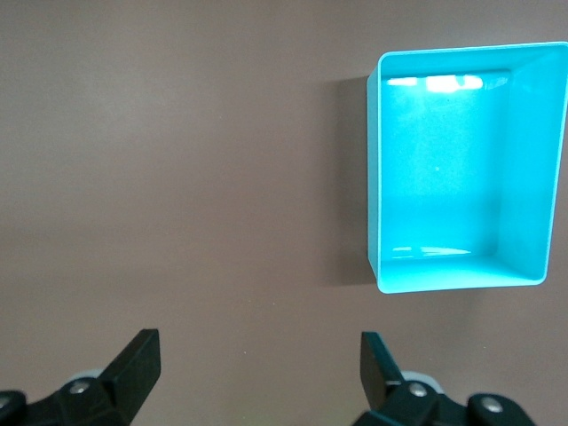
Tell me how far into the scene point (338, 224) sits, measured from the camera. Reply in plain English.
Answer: It's about 56.9 cm away.
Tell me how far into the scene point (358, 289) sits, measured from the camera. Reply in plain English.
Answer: It's about 59.3 cm away.
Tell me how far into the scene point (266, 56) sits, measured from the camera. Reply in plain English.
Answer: It's about 51.4 cm away.
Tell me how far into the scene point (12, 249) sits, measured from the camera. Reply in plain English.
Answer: It's about 57.8 cm away.
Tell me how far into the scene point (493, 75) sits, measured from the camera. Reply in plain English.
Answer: It's about 51.7 cm away.
